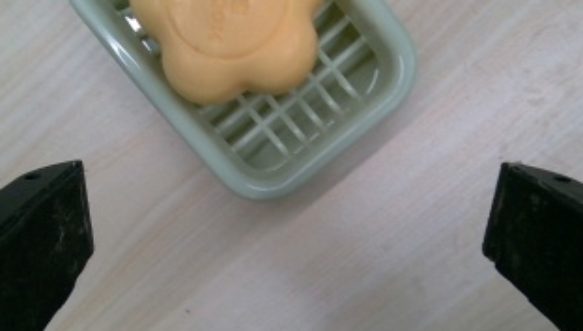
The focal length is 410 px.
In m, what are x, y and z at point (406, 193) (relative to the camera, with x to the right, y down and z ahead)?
(0.050, 0.013, 0.184)

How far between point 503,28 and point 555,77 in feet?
0.10

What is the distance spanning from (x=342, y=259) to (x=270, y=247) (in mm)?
34

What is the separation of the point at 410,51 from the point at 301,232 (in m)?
0.09

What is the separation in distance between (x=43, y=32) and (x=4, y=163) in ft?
0.21

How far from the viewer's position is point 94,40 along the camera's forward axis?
17.6cm

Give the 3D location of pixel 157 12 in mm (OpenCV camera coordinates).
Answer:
(-42, -48, 124)

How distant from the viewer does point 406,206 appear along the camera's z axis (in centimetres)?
18.5

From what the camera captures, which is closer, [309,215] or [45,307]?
[45,307]

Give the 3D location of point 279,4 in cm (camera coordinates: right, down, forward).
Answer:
(-0.4, -4.9, 12.5)

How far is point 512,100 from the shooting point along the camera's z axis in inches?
7.07

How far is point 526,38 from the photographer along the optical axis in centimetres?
17.7

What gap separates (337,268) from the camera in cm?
18.8

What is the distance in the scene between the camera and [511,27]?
6.94 inches

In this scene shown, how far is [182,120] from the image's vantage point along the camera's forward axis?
14.6 cm

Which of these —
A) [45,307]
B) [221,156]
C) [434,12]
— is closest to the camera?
[45,307]

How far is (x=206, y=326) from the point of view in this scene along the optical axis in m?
0.19

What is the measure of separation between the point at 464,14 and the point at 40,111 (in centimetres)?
19.2

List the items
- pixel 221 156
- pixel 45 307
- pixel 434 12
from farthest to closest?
pixel 434 12 > pixel 221 156 > pixel 45 307

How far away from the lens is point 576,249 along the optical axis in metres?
0.07

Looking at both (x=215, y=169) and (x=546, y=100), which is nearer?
(x=215, y=169)

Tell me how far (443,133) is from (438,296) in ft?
0.24

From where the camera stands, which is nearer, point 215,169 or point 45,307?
point 45,307
